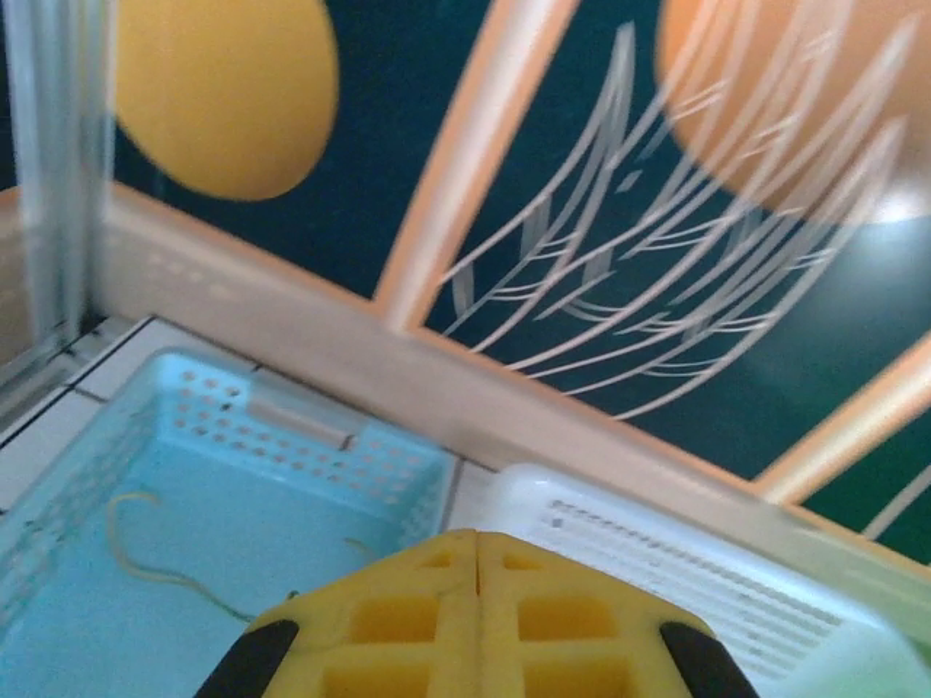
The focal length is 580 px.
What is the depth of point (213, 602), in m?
0.350
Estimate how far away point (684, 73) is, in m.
0.322
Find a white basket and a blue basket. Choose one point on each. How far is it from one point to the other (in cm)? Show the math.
White basket: pixel (803, 640), depth ≈ 44.4 cm
Blue basket: pixel (285, 487), depth ≈ 42.4 cm
Offset in the image plane ≈ 41.6 cm
Depth offset = 44.4 − 42.4 = 2.0 cm
Straight-line distance = √(offset in the image plane² + depth offset²) = √(41.6² + 2.0²) = 41.6 cm
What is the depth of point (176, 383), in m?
0.382
